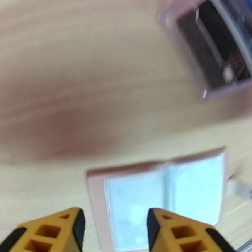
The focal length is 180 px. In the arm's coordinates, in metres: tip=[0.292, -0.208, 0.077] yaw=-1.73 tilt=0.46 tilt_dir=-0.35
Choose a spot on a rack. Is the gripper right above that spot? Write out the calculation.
Rack: pixel (232, 84)
Going straight down, the gripper lands at: (108, 178)
Error right in the image ≈ 0.115 m
Error up in the image ≈ 0.090 m
Image right, in the arm's axes = (cos(yaw), sin(yaw)) = (cos(-1.73), sin(-1.73)) = (-0.159, -0.987)
Image up, in the arm's axes = (-sin(yaw), cos(yaw)) = (0.987, -0.159)
Move = error right × image right + error up × image up = 0.115 × (-0.159, -0.987) + 0.090 × (0.987, -0.159) = (0.071, -0.128) m
Target = tip + move = (0.292, -0.208) + (0.071, -0.128) = (0.363, -0.336) m
Length of the move = √(0.071² + (-0.128)²) = 0.146 m
Lined up (within 0.02 m)? 0.146 ≥ 0.02, so no
